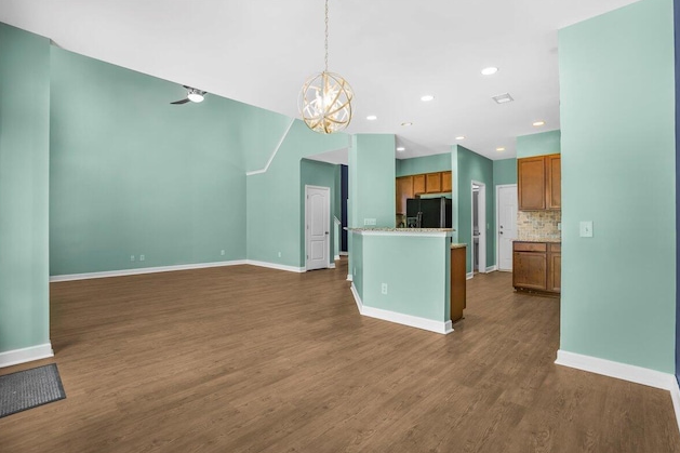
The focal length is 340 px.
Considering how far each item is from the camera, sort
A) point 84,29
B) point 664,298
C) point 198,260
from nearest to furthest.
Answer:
1. point 664,298
2. point 84,29
3. point 198,260

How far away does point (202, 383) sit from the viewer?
2462mm

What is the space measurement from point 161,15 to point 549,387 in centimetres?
390

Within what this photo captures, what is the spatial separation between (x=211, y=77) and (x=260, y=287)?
366 centimetres

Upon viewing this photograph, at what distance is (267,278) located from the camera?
7070 millimetres

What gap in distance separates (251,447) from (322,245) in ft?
22.3

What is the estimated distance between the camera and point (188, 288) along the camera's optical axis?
600 centimetres

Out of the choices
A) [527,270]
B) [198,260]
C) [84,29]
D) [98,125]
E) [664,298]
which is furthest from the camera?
[198,260]

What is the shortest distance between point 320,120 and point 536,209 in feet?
15.2

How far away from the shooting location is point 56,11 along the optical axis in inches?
101

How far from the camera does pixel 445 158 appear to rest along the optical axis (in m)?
7.53

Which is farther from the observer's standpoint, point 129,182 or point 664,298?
point 129,182

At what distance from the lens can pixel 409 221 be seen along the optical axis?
6572 millimetres

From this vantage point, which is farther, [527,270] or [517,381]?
[527,270]

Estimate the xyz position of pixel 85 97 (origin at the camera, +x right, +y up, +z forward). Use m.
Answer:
(-4.99, 2.53, 6.74)

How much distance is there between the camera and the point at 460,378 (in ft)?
8.23

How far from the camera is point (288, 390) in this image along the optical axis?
2336 millimetres

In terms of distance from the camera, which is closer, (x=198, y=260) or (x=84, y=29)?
(x=84, y=29)

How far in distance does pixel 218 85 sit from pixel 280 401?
333 centimetres

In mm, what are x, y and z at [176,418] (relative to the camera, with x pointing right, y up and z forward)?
(-951, -1120, 1997)

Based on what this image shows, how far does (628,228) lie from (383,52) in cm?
242

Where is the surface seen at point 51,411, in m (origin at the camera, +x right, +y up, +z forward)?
(-1.75, -1.12, 2.08)

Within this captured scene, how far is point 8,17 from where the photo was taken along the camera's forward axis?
264 cm
